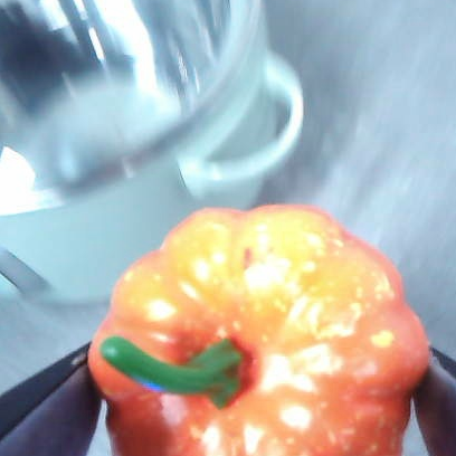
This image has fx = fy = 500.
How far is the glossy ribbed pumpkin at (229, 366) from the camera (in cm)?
10.8
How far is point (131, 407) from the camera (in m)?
0.107
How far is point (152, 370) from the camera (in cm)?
8.9
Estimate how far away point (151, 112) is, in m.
0.373
